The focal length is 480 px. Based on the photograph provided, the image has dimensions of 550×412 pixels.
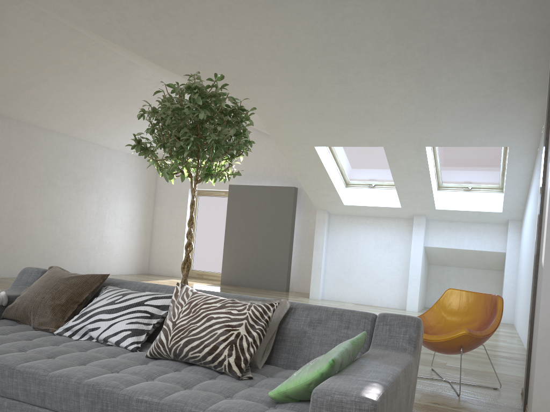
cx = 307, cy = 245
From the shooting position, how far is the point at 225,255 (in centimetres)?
1066

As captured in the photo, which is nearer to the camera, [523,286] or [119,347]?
[119,347]

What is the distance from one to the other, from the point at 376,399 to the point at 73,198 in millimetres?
9614

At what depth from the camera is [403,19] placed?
4666 millimetres

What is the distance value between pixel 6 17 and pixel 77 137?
3.63m

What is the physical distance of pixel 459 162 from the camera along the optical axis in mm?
7378

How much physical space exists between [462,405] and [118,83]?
7516mm

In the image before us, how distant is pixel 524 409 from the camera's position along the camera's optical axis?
3147 millimetres

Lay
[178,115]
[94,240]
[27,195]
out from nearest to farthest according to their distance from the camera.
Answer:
1. [178,115]
2. [27,195]
3. [94,240]

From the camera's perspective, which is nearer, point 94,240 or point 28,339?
point 28,339

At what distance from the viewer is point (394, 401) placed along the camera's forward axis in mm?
1628

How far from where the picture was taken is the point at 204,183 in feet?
37.1

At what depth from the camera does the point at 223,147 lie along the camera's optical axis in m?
2.87

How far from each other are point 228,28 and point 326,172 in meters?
3.02

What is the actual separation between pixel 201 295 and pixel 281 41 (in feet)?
13.1

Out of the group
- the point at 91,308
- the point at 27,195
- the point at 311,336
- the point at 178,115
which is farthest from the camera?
the point at 27,195

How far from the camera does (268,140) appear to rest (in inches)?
423

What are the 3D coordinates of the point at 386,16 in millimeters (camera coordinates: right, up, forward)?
(771, 2249, 4685)

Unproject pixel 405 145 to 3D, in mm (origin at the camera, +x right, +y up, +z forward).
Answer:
(1349, 1387, 6614)

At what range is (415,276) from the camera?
844 cm

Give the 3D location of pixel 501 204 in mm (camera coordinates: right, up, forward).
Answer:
(3147, 666, 7758)

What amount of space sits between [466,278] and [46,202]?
26.5 ft
